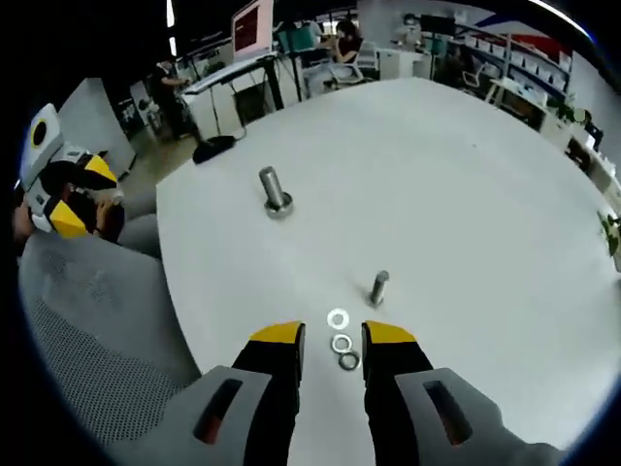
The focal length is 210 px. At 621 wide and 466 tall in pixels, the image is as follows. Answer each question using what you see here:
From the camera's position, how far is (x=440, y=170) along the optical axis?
0.906 feet

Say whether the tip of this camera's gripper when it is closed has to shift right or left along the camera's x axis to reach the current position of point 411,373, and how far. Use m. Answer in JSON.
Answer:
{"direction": "right", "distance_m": 0.018}

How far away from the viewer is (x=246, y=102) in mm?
1792

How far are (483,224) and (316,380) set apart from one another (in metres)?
0.260

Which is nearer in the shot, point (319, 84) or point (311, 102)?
point (311, 102)

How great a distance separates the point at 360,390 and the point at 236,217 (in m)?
0.251

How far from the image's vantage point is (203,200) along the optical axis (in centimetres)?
30.0

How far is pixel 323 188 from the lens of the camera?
275mm

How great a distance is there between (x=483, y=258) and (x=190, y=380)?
357mm

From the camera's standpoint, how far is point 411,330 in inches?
6.14

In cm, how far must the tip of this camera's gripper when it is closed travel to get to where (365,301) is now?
5.8

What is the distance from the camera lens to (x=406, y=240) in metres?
0.212

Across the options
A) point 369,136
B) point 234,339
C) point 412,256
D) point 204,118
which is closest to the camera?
point 234,339

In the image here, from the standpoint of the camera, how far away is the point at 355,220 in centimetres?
23.6

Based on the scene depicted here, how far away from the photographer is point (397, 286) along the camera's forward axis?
0.183 meters

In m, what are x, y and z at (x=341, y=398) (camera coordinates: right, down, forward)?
(0.013, 0.137, 0.128)

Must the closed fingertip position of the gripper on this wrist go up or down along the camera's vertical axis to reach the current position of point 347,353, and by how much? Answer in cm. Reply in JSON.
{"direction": "down", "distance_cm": 4.8}

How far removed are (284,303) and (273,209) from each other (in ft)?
0.376

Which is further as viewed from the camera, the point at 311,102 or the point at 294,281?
the point at 311,102

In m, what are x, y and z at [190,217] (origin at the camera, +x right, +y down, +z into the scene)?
(-0.217, -0.023, 0.280)

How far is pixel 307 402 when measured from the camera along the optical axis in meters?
0.128

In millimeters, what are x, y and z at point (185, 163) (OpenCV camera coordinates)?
(-351, -173, 410)

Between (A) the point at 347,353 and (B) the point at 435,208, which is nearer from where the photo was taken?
(A) the point at 347,353

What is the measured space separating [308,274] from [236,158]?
0.973 ft

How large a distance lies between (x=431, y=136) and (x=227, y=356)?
478mm

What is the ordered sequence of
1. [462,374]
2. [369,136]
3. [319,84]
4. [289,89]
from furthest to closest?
[319,84] → [289,89] → [369,136] → [462,374]

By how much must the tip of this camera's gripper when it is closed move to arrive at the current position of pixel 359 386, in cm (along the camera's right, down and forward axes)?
(1.7, 7.2, 0.5)
